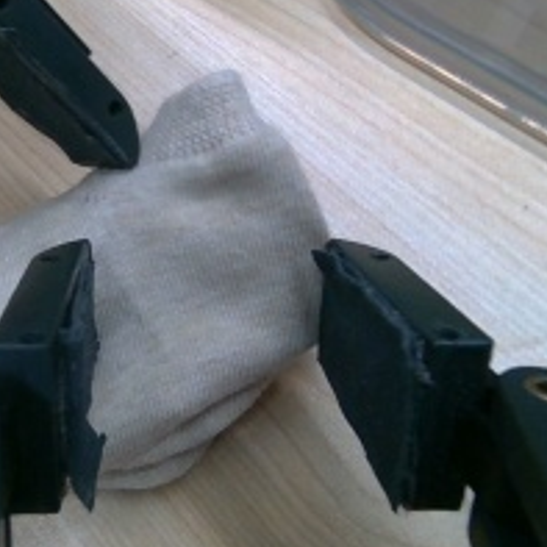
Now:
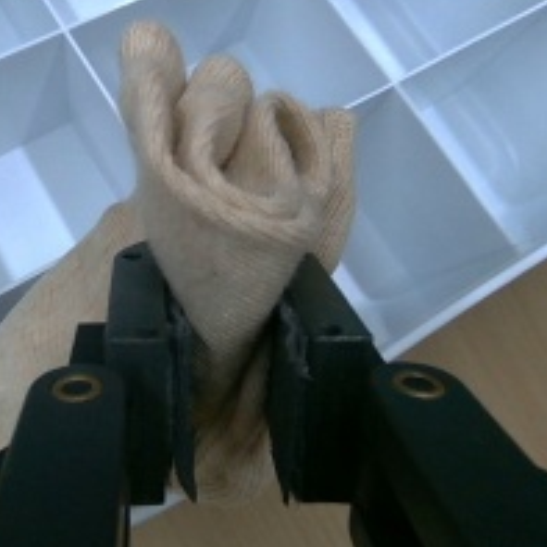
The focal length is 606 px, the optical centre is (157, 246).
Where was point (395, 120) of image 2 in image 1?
out of view
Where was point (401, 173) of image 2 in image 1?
out of view
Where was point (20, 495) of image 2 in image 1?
on the gripper
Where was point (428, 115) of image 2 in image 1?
out of view
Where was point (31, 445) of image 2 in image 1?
on the gripper
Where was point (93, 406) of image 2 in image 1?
on the gripper
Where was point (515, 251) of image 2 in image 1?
out of view
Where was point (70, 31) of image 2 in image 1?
out of view
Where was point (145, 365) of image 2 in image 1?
on the gripper
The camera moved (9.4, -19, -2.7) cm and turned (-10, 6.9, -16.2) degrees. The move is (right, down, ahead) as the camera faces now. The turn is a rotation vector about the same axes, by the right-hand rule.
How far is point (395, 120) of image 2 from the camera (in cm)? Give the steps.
Match in image 1: out of view, so can't triangulate
Estimated depth ≈ 18.8 cm
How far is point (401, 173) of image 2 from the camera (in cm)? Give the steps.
Match in image 1: out of view, so can't triangulate
Estimated depth ≈ 19.8 cm
